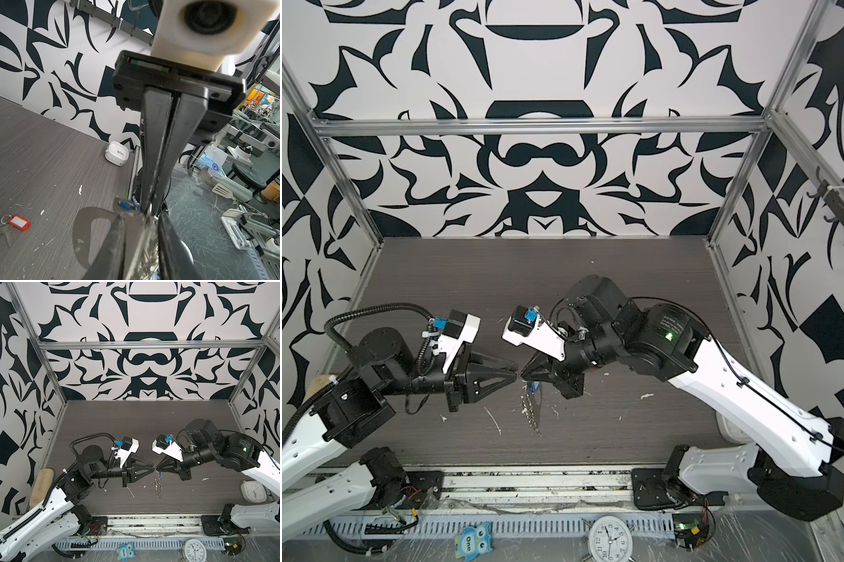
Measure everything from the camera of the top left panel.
[request] Is the red key at <19, 222> further left than the gripper is? Return a boolean.
[reply] True
[request] Determine the axial distance between the fingertips and the red key at <19, 222>. Roughly is fine. Reply in plain English.
[reply] 17 cm in the pointing direction.
